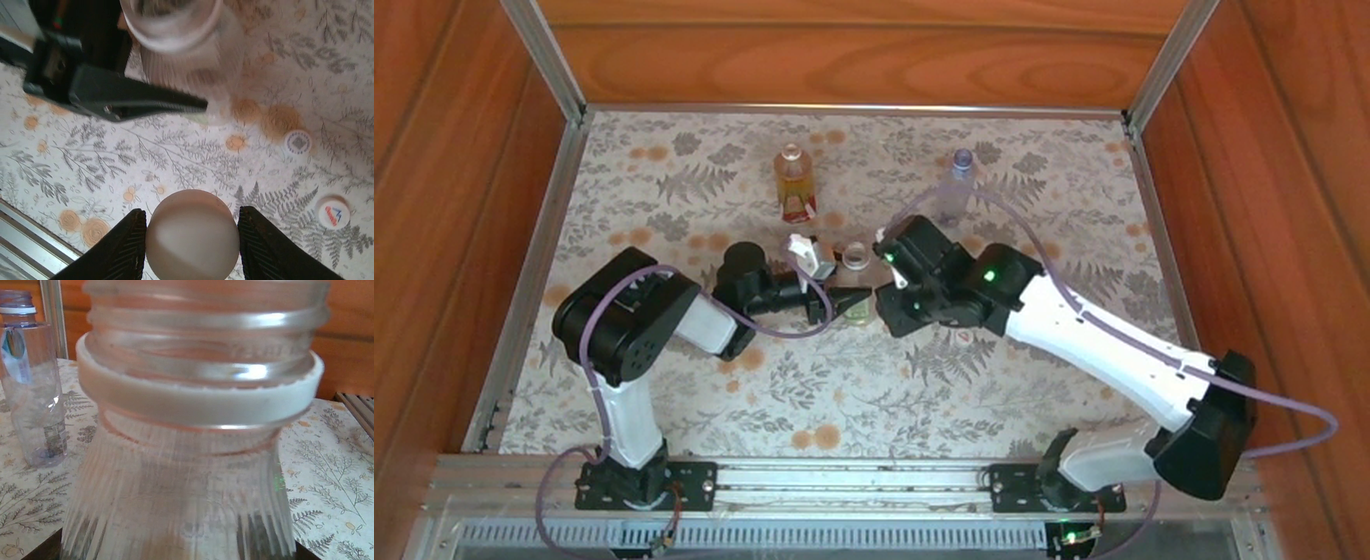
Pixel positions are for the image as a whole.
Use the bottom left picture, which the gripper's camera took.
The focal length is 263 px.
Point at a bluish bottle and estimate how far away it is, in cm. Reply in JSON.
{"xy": [24, 377], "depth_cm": 25.1}
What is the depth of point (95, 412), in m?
0.436
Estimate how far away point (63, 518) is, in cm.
24.5
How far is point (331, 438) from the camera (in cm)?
41.5
